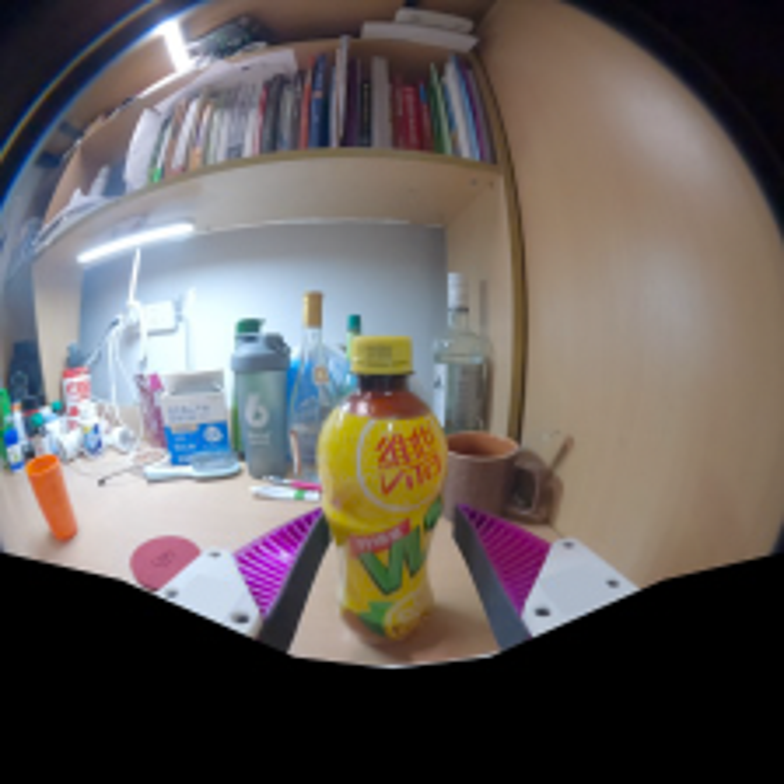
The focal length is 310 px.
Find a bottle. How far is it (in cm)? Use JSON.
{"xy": [383, 519], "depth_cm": 12.9}
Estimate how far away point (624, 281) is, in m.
0.21
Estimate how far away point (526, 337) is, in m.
0.38
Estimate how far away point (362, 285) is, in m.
0.71
